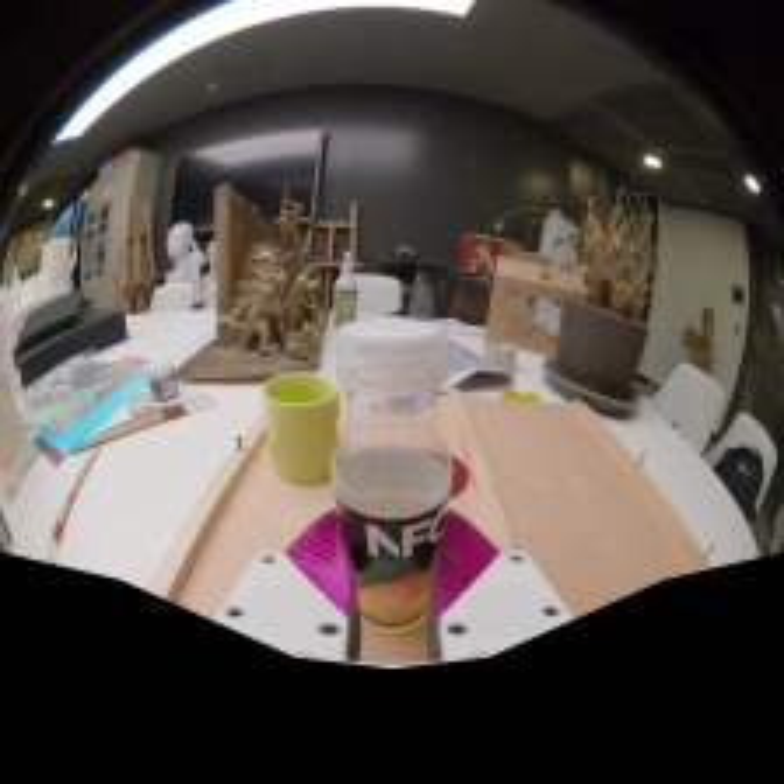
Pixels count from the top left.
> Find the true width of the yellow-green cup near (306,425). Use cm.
I'd put it at 6.5 centimetres.
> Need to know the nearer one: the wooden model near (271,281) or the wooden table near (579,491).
The wooden table, it seems.
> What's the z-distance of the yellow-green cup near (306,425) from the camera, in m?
It's 0.273 metres away.
